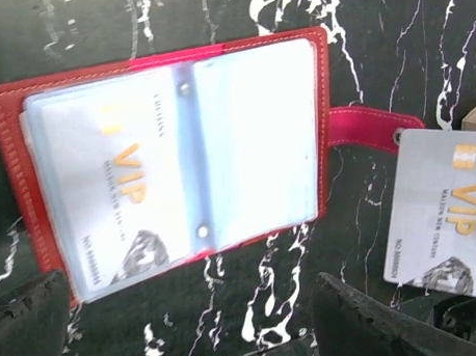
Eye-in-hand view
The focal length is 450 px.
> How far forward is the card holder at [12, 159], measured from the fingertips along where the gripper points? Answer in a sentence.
Along the gripper's pointing direction, the card holder at [12, 159] lies ahead of the fingertips by 5.1cm.
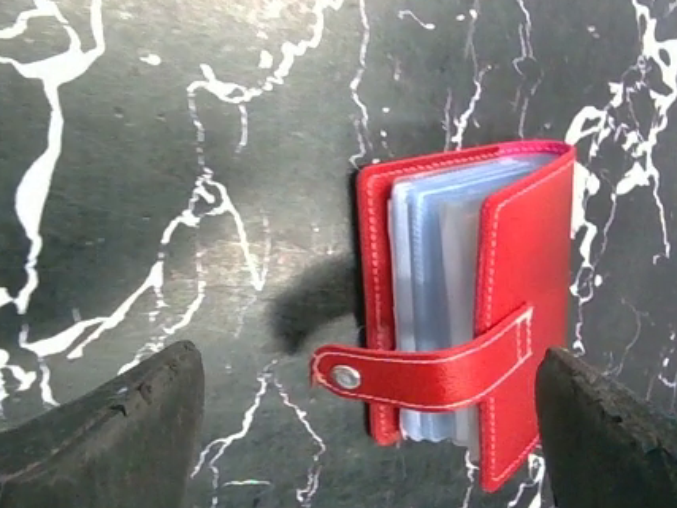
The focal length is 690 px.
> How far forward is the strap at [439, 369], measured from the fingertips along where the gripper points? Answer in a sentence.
Along the gripper's pointing direction, the strap at [439, 369] lies ahead of the fingertips by 2.4cm.
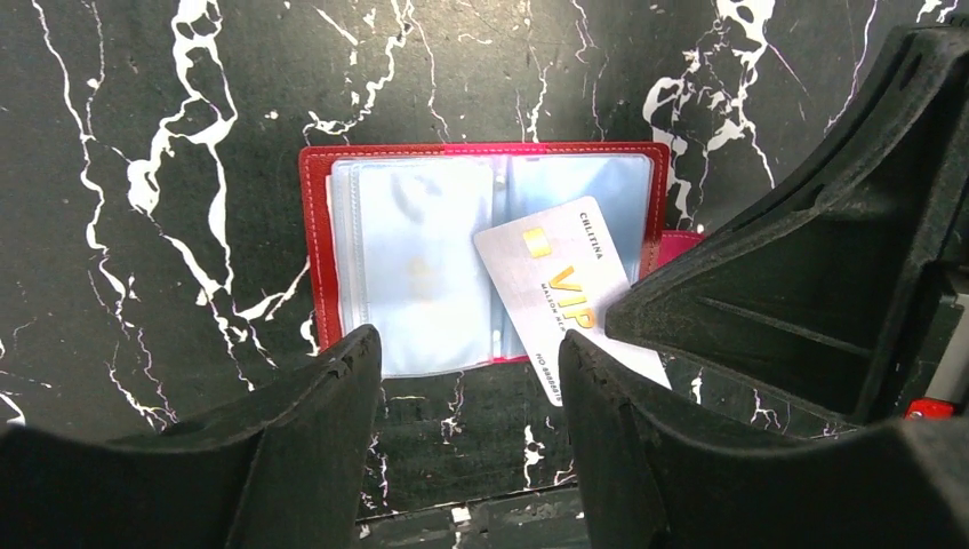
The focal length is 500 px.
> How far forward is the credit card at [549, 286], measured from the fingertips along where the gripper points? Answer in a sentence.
Along the gripper's pointing direction, the credit card at [549, 286] lies ahead of the fingertips by 4.5cm.
